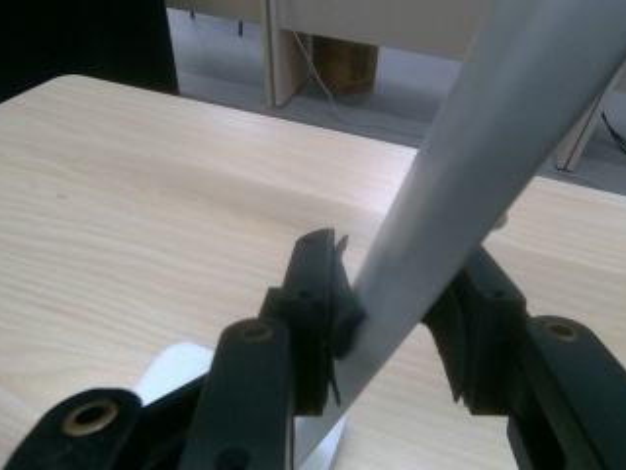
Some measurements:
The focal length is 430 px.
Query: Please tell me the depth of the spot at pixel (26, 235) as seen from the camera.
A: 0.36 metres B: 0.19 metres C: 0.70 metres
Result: A
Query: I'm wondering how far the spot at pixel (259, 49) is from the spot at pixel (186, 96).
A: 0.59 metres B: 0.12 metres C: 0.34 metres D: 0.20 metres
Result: A
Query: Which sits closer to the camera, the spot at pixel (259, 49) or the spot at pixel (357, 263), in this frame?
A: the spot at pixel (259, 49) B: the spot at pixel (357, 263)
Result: B
